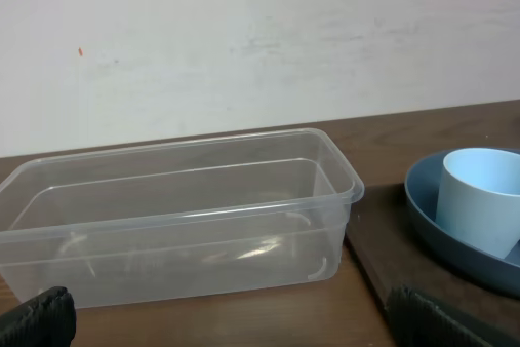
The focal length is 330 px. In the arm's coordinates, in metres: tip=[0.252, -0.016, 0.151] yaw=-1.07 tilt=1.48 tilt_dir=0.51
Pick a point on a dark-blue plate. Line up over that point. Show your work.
Dark-blue plate: pixel (519, 275)
Where the gripper would land: below the picture
Error right in the picture ≈ 0.199 m
Error up in the picture ≈ 0.104 m
Picture right, in the arm's axes = (cos(yaw), sin(yaw)) = (cos(-1.07), sin(-1.07)) = (0.480, -0.877)
Picture up, in the arm's axes = (-sin(yaw), cos(yaw)) = (0.877, 0.480)
Move = error right * picture right + error up * picture up = 0.199 * (0.480, -0.877) + 0.104 * (0.877, 0.480) = (0.187, -0.125) m
New position = tip + move = (0.252, -0.016) + (0.187, -0.125) = (0.439, -0.141) m
Length of the move = sqrt(0.187^2 + (-0.125)^2) = 0.225 m
Lined up already (within 0.02 m)? 0.225 >= 0.02, so no
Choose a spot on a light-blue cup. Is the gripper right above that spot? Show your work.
Light-blue cup: pixel (504, 214)
Where the gripper would land: below the picture
Error right in the picture ≈ 0.200 m
Error up in the picture ≈ 0.137 m
Picture right, in the arm's axes = (cos(yaw), sin(yaw)) = (cos(-1.07), sin(-1.07)) = (0.480, -0.877)
Picture up, in the arm's axes = (-sin(yaw), cos(yaw)) = (0.877, 0.480)
Move = error right * picture right + error up * picture up = 0.200 * (0.480, -0.877) + 0.137 * (0.877, 0.480) = (0.216, -0.110) m
New position = tip + move = (0.252, -0.016) + (0.216, -0.110) = (0.468, -0.126) m
Length of the move = sqrt(0.216^2 + (-0.110)^2) = 0.242 m
Lined up (within 0.02 m)? 0.242 >= 0.02, so no
